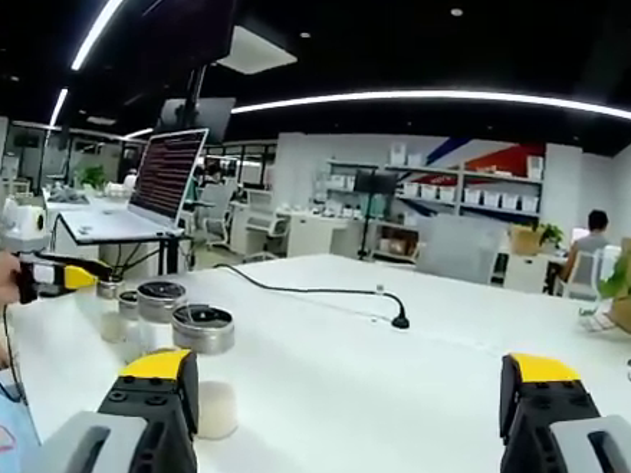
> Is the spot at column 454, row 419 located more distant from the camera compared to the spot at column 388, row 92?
no
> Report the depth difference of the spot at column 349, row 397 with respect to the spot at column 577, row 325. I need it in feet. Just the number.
-0.7
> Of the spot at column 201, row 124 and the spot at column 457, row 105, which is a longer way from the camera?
spot at column 457, row 105
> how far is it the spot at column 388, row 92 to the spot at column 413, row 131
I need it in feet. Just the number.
5.9
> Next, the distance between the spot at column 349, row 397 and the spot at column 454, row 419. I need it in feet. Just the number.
0.4
